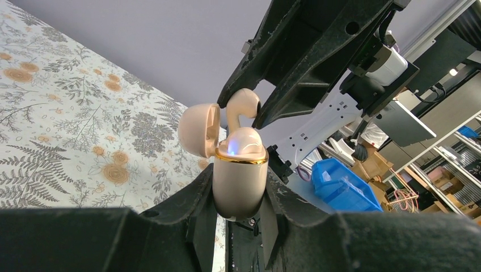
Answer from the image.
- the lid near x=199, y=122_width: 0.018 meters
